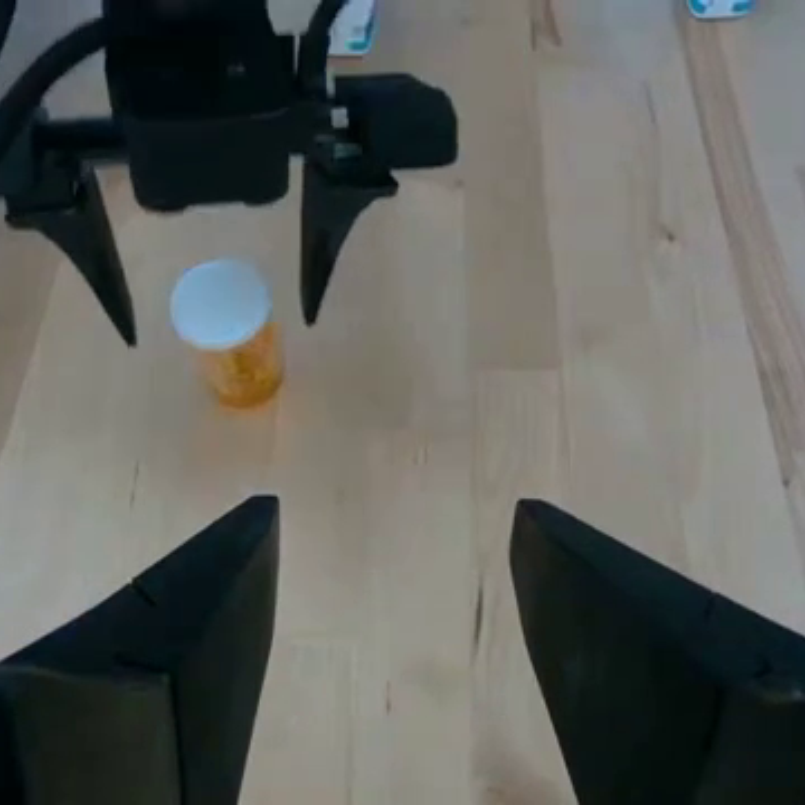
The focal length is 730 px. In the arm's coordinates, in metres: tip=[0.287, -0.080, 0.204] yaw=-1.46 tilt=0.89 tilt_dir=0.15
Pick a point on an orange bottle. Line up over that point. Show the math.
Orange bottle: at (231, 336)
Going straight down, the gripper lands at: (392, 729)
Gap right in the picture ≈ -0.063 m
Gap up in the picture ≈ 0.148 m
Picture right, in the arm's axes = (cos(yaw), sin(yaw)) = (cos(-1.46), sin(-1.46)) = (0.111, -0.994)
Picture up, in the arm's axes = (-sin(yaw), cos(yaw)) = (0.994, 0.111)
Move = gap right × picture right + gap up × picture up = -0.063 × (0.111, -0.994) + 0.148 × (0.994, 0.111) = (0.140, 0.079) m
Target = tip + move = (0.287, -0.080) + (0.140, 0.079) = (0.427, -0.001) m
Distance to move = √(0.140² + 0.079²) = 0.161 m
Lined up before the move (within 0.02 m)? 0.161 ≥ 0.02, so no
